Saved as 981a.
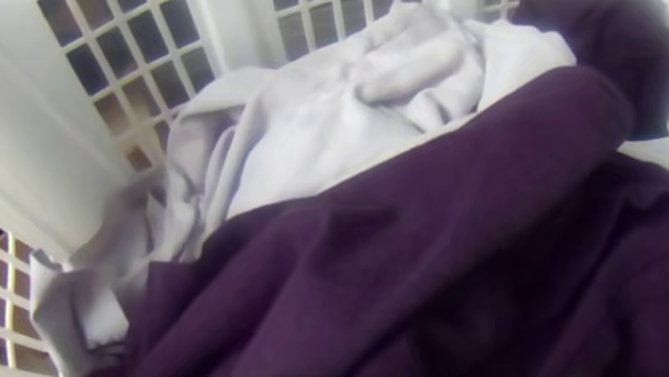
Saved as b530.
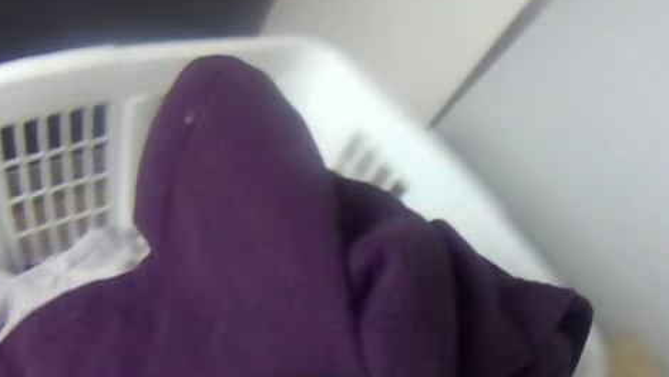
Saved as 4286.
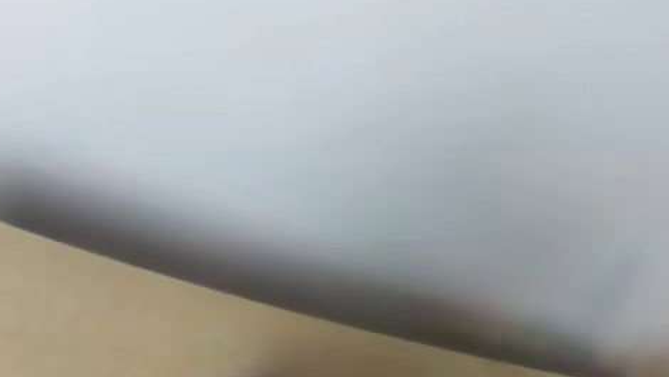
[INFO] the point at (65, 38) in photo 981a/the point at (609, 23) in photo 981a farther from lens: point at (609, 23) in photo 981a
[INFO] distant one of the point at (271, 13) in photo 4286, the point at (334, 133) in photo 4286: point at (334, 133) in photo 4286
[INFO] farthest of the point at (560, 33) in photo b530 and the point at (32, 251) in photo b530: point at (560, 33) in photo b530
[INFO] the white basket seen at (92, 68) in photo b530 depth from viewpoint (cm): 34.9
